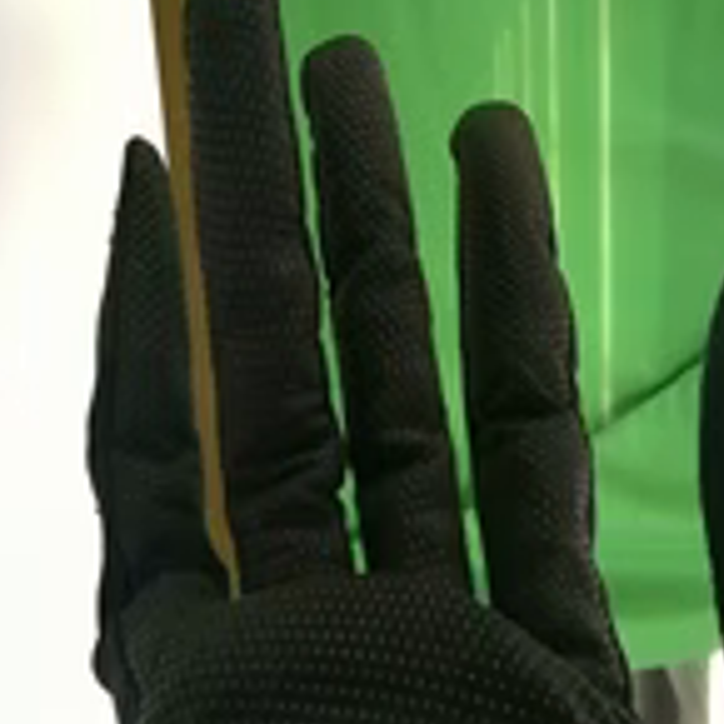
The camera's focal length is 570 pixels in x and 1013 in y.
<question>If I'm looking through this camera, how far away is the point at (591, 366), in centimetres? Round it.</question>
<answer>Approx. 126 cm.</answer>
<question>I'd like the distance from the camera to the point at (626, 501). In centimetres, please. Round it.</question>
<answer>Approx. 128 cm.</answer>
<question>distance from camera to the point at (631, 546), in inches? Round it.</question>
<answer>Approx. 51 in.</answer>
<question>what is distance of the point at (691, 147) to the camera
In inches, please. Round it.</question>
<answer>Approx. 47 in.</answer>
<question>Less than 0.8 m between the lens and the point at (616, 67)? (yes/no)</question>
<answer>No.</answer>
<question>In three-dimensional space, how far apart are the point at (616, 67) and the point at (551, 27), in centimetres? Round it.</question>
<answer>Approx. 14 cm.</answer>
